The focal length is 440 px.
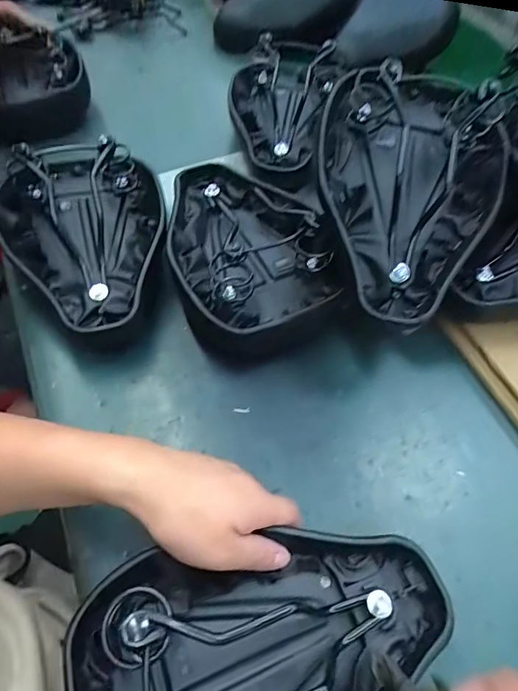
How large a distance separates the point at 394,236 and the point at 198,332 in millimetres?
233

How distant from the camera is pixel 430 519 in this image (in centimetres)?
41.7

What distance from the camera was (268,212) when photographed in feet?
1.812

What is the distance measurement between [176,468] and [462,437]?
305 mm

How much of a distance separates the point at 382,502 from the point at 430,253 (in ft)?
0.796

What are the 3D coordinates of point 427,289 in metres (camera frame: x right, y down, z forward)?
(0.162, -0.053, 0.428)

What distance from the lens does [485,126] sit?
1.432ft

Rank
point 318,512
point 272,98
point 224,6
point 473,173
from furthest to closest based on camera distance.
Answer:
1. point 224,6
2. point 272,98
3. point 473,173
4. point 318,512

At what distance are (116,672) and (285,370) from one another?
11.63 inches

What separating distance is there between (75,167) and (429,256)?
45.1 cm

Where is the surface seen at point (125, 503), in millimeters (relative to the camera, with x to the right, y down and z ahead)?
(-89, 105, 294)

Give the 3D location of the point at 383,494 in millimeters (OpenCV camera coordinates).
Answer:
(119, 142, 424)

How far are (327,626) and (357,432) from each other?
7.17 inches

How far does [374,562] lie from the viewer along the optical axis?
13.89 inches

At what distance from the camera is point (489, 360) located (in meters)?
0.484

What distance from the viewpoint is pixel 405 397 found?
0.476m

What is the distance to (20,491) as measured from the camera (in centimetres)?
30.9

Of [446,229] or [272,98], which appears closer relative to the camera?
[446,229]

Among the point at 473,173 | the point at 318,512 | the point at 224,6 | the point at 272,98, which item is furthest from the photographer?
the point at 224,6

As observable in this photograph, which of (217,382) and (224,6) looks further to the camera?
(224,6)

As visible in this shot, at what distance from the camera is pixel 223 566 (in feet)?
0.985

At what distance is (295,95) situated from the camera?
696 millimetres

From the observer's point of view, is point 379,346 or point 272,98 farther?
point 272,98
